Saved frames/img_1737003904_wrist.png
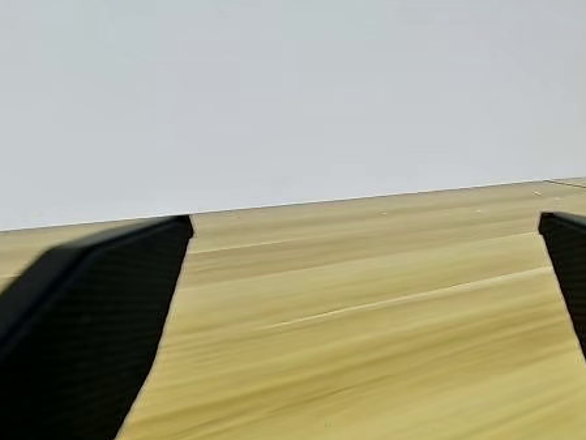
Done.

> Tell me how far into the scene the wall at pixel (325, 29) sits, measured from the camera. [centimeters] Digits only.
70.5
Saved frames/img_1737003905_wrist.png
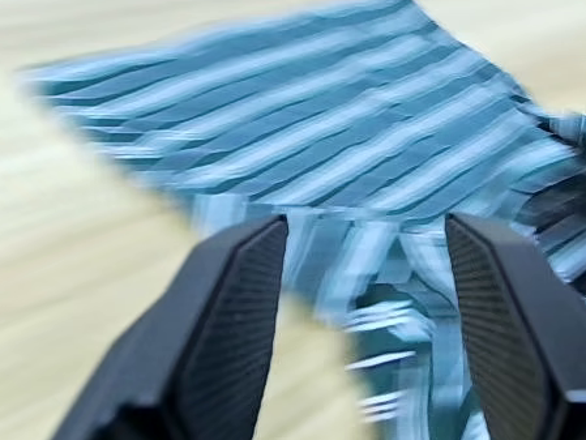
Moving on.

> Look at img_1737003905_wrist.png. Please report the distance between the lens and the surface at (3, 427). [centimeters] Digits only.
17.2
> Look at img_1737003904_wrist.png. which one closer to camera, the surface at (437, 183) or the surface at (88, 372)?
surface at (88, 372)
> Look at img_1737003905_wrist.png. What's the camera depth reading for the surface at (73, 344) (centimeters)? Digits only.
19.0
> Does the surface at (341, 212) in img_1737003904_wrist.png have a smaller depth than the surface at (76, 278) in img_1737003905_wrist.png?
no
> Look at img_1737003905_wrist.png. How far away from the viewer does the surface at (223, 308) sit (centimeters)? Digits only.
6.6
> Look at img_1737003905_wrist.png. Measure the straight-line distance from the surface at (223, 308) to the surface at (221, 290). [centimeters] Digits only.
0.3
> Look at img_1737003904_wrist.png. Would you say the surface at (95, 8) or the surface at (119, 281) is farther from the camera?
surface at (95, 8)
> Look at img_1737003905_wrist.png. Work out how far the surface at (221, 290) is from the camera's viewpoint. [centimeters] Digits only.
6.6
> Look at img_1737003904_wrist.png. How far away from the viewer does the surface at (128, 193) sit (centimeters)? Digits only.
71.8
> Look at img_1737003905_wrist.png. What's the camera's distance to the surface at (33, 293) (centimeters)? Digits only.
20.0
